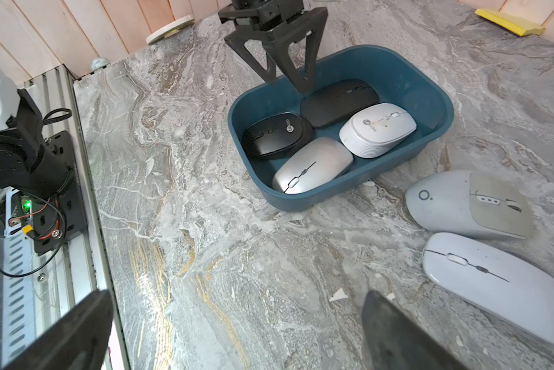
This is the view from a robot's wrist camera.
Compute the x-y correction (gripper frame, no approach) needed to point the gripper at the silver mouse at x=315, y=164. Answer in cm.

9.4 cm to the right, then 7.4 cm down

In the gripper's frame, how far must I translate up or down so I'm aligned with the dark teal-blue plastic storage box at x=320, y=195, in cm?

8.8 cm down

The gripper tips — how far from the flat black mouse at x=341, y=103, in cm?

34.9 cm

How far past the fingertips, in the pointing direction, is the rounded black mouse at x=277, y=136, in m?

0.274 m

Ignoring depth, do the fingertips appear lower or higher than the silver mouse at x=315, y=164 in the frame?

Lower

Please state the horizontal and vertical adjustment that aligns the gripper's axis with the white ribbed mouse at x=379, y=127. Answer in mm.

176 mm to the right, then 38 mm down

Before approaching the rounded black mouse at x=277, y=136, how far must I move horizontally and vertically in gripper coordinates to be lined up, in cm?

5.2 cm to the right, then 5.8 cm down

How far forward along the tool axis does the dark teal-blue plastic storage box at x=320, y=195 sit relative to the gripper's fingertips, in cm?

18.7 cm

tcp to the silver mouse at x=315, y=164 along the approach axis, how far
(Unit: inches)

9.1 in

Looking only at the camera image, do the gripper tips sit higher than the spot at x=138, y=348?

Yes

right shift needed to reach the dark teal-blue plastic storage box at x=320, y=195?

Yes

